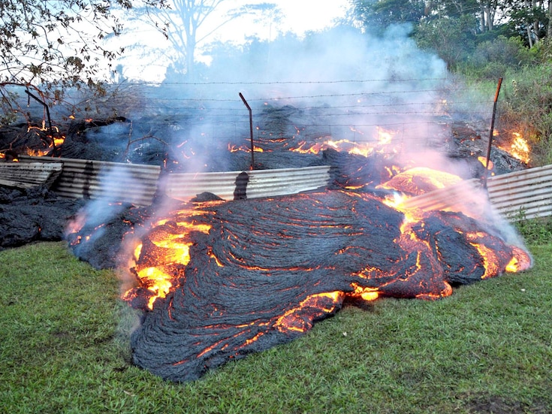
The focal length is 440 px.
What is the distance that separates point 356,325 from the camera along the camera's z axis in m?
4.12

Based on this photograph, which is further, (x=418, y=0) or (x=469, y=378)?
(x=418, y=0)

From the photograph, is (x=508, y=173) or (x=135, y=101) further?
(x=135, y=101)

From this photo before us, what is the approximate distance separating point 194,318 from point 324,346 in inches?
49.1

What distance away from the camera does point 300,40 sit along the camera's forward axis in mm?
17808

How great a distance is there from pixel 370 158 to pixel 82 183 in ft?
17.7

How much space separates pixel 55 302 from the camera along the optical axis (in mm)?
4698

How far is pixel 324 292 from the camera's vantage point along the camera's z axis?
4490mm

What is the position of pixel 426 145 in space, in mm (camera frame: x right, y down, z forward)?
(3202, -1305, 9231)

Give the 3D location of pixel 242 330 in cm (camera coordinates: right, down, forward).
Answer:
(-31, 112, 400)

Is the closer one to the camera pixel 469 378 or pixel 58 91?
pixel 469 378

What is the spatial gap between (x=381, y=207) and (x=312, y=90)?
347 inches

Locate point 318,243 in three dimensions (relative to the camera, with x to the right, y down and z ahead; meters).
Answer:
(0.52, 0.45, 5.32)

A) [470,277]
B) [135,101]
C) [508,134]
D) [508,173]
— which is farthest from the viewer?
[135,101]

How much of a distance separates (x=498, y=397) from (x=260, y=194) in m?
5.32

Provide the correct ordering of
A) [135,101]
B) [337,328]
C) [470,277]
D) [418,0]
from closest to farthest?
[337,328], [470,277], [135,101], [418,0]

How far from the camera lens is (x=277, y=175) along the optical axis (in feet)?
26.0

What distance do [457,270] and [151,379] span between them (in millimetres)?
3546

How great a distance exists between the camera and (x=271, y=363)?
3603mm

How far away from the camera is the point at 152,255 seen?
206 inches

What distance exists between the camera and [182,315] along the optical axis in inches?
166

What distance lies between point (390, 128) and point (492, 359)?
726cm

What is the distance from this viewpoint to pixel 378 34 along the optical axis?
699 inches
